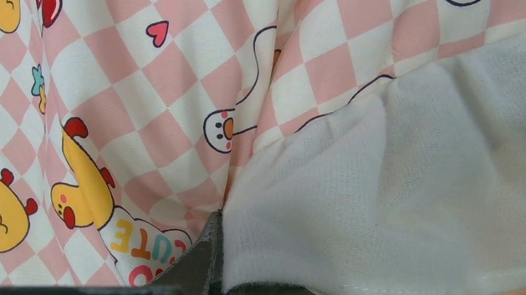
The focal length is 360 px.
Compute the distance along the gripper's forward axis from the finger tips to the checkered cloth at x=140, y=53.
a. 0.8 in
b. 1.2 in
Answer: b
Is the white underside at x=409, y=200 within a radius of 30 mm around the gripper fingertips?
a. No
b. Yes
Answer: a
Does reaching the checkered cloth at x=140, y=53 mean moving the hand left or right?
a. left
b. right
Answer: a
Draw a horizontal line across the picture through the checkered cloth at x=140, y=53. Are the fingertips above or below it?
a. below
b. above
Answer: a
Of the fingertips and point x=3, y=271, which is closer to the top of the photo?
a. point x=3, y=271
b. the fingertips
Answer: b
